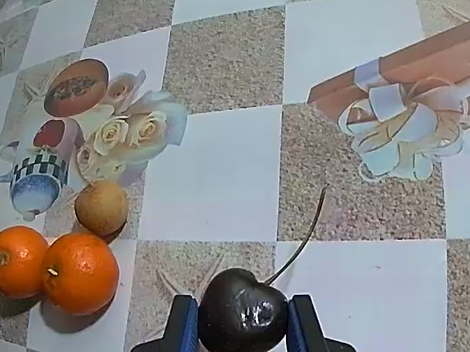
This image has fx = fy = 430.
To sit in the horizontal centre of the image, should the small brown fruit @ (101, 205) move right or left?
A: right
B: left
A
Quick one: the small brown fruit @ (101, 205) wider than 0.5 in?
A: Yes
B: No
A
